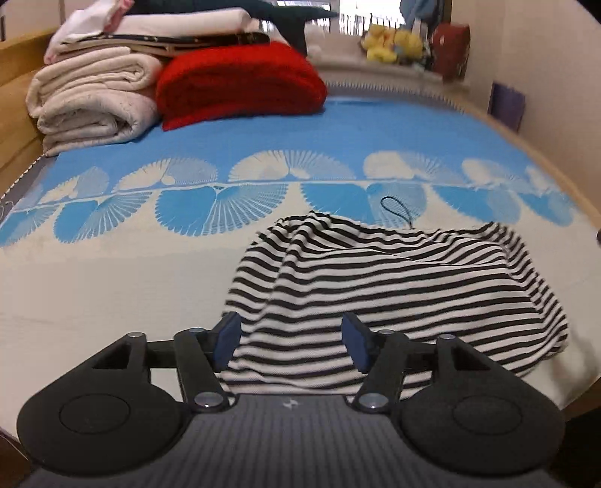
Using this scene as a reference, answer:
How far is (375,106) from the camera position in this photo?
100.5cm

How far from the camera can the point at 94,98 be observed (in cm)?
67.1

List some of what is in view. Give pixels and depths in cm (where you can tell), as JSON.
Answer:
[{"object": "folded red blanket", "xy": [241, 82], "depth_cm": 76.4}, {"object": "small black-and-white striped garment", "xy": [394, 284]}]

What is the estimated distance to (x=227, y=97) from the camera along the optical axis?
2.658 ft

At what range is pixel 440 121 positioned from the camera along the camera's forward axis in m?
0.94

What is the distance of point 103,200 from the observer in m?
0.55

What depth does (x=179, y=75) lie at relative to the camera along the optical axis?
2.297ft

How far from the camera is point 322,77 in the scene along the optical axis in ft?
4.07

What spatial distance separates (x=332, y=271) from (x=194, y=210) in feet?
1.03

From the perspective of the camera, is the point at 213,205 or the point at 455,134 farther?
the point at 455,134

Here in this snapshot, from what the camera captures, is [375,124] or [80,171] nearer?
[80,171]

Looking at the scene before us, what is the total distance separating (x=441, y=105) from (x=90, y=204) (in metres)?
1.51

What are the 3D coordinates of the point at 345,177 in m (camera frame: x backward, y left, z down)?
(-0.600, -0.113, -0.164)

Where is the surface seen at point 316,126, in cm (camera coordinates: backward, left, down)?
(-81.5, -6.9, -39.0)

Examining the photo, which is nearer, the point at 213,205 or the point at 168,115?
the point at 213,205

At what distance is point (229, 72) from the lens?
2.390 feet

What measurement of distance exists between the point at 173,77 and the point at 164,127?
0.646 feet

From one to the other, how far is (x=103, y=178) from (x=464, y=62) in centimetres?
178.6
